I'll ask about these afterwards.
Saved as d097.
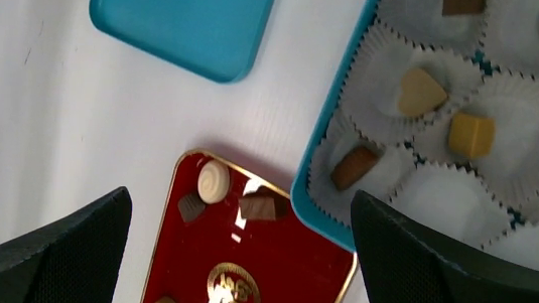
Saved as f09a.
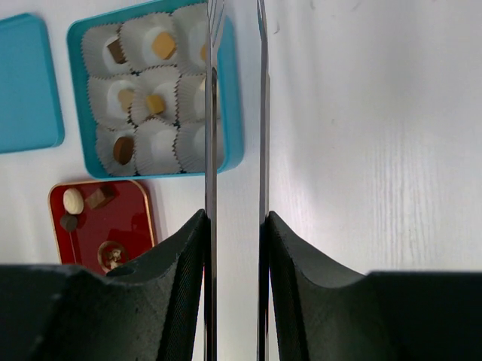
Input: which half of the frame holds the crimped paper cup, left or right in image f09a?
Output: left
